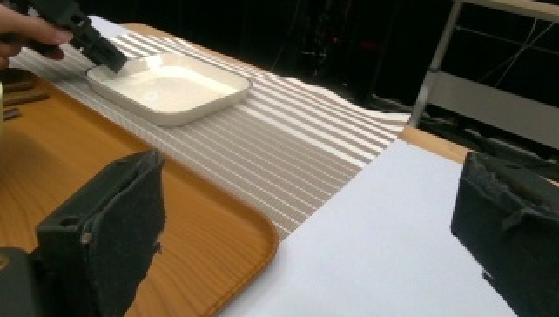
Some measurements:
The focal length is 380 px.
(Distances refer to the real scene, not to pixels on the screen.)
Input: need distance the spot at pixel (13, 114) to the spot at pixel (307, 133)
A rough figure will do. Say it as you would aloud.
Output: Eleven inches
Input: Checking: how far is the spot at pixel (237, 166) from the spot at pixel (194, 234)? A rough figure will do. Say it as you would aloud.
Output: Four inches
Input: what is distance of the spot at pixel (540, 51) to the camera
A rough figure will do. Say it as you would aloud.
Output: Sixty-one inches
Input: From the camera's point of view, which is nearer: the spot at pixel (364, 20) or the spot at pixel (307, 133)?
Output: The spot at pixel (307, 133)
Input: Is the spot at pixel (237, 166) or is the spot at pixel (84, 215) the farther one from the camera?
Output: The spot at pixel (237, 166)
